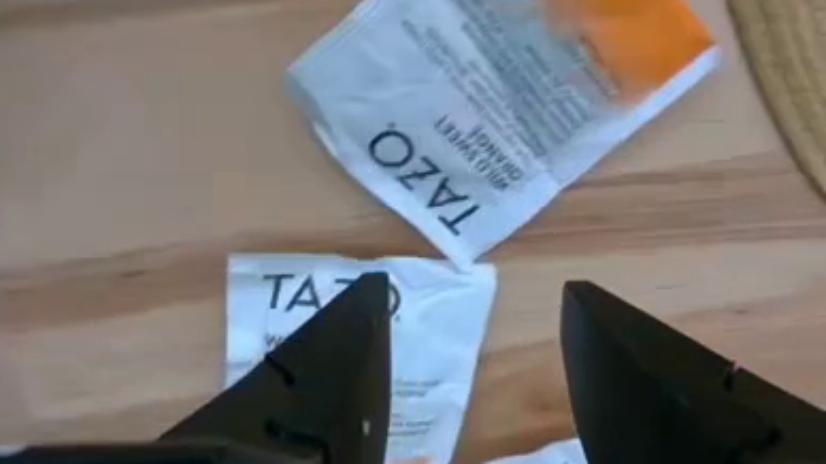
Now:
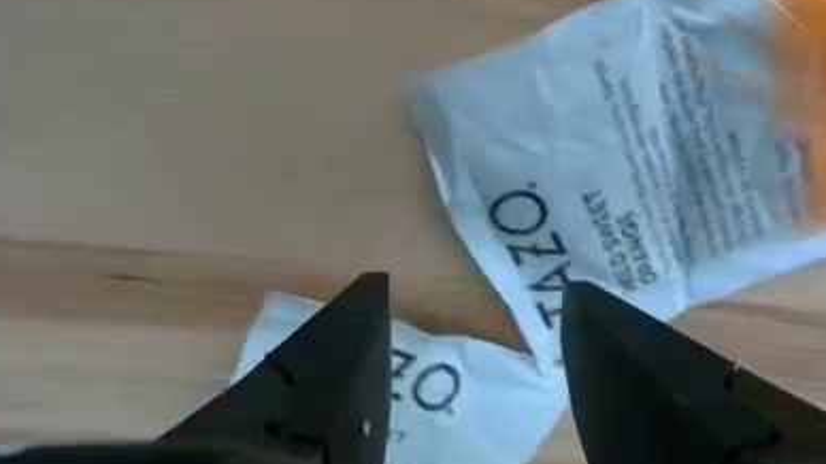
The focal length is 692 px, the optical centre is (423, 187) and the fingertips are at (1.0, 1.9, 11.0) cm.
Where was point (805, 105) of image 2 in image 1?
[572, 8]
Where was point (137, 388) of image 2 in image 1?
[158, 359]
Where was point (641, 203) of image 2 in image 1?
[484, 117]
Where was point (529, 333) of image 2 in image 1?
[439, 242]
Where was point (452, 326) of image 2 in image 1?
[378, 250]
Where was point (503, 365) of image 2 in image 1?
[433, 275]
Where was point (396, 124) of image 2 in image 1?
[280, 108]
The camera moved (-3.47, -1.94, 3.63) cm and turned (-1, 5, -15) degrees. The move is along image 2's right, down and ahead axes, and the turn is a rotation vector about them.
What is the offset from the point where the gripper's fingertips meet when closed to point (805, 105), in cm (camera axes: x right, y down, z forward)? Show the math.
Match in image 1: (572, 8)
Lens distortion: small
Without the rotation = (572, 8) rotated by (1, -5, 15) degrees = (553, 35)
Disparity in x = 553 − 805 = -252 px
Pixels from centre = 553 − 423 = 130 px
Depth = (focal length × move right − pixels from centre × move ahead) ÷ disparity = (692 × (-3.47) − 130 × 3.63) ÷ (-252) = (-2401.24 − 471.9) ÷ (-252) = -2873.14 ÷ (-252) = 11.4 cm
Right of the camera = (x − centre x) × depth ÷ focal length = (805 − 423) × 11.4 ÷ 692 = 6.3 cm
Down from the camera = (y − centre y) × depth ÷ focal length = (105 − 187) × 11.4 ÷ 692 = -1.4 cm
Offset = (right, down, depth) − fingertips = (6.3, -1.4, 11.4) − (1.0, 1.9, 11.0) = (5.3, -3.3, 0.4) cm
Between the fingers? no
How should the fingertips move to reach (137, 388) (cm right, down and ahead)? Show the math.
Match in image 1: (158, 359)
Lens distortion: small
Without the rotation = (158, 359) rotated by (1, -5, 15) degrees = (52, 268)
Disparity in y = 268 − 388 = -120 px
Pixels from centre = 268 − 187 = 81 px
Depth = (focal length × move down − pixels from centre × move ahead) ÷ disparity = (692 × (-1.94) − 81 × 3.63) ÷ (-120) = (-1342.48 − 294.03) ÷ (-120) = -1636.51 ÷ (-120) = 13.6 cm
Right of the camera = (x − centre x) × depth ÷ focal length = (137 − 423) × 13.6 ÷ 692 = -5.6 cm
Down from the camera = (y − centre y) × depth ÷ focal length = (388 − 187) × 13.6 ÷ 692 = 4.0 cm
Offset = (right, down, depth) − fingertips = (-5.6, 4.0, 13.6) − (1.0, 1.9, 11.0) = (-6.6, 2.1, 2.6) cm
Between the fingers? no
